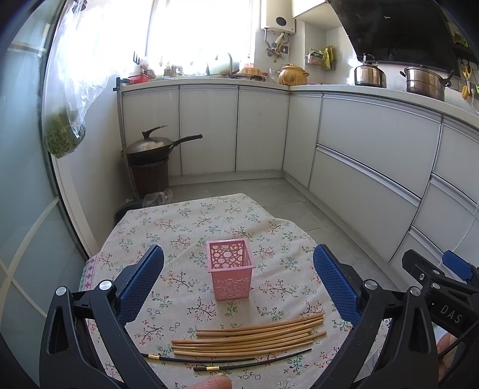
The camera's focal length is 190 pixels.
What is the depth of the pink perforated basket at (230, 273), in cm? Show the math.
Actual size: about 7.7 cm
Edges: (208, 271), (255, 266)
Size in the image = sqrt((255 - 208)^2 + (271 - 266)^2) = 47 px
Distance from the camera = focal length * actual size / size in the image = 190 * 7.7 / 47 = 31.1 cm
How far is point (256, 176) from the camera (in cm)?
150.9
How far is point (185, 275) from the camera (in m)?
0.38
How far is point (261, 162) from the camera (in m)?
1.45
